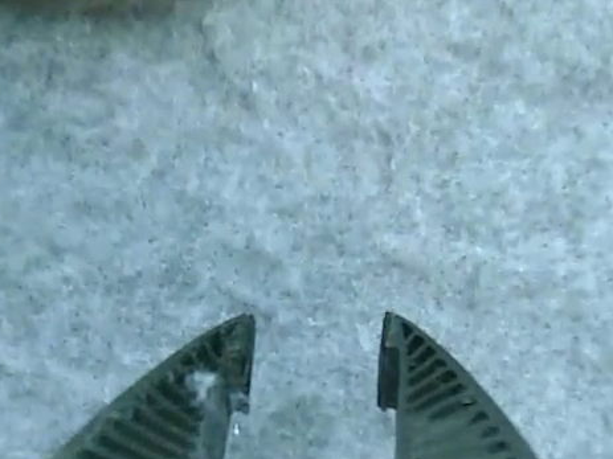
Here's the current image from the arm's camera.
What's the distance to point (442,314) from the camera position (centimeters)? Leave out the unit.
13.6
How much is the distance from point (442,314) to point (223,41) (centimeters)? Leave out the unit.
8.3
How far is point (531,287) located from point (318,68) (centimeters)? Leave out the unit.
7.2
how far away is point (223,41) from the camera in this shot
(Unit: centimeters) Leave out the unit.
14.4
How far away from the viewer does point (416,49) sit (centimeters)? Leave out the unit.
14.4
